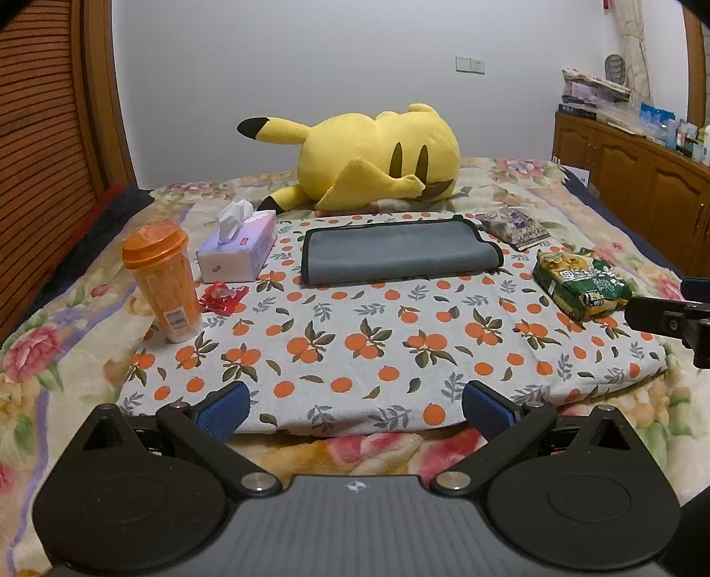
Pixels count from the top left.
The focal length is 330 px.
Input: which one closer to camera, the orange cup or pixel (493, 326)? Answer in a sentence. If something is missing from the image, reply "NOT_FOUND".
Output: It looks like the orange cup is nearer.
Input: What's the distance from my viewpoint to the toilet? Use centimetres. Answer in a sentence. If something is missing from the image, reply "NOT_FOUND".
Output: NOT_FOUND
Input: Which is the more distant of pixel (169, 349) and pixel (330, 482)? Answer in a sentence.
Output: Pixel (169, 349) is the more distant one.
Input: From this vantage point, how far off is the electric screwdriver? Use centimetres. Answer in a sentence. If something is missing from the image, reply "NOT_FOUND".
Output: NOT_FOUND
Input: Tell me how far into the scene pixel (304, 368) sits, measured from the camera. Use centimetres. Tell me briefly.
Output: 33.4 centimeters, roughly.
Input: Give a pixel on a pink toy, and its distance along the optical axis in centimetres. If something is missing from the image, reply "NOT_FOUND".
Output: NOT_FOUND
